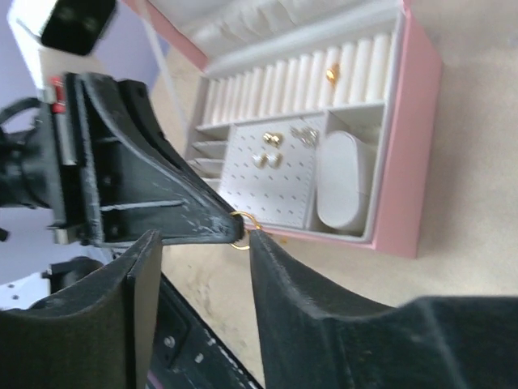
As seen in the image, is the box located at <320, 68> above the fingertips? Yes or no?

Yes.

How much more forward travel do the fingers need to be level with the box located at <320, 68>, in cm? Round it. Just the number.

20

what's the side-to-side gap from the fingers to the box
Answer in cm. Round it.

right by 10

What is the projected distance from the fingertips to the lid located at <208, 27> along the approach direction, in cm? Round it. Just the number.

28

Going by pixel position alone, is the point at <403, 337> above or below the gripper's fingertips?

Below.

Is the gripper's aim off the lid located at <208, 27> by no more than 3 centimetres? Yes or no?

No.

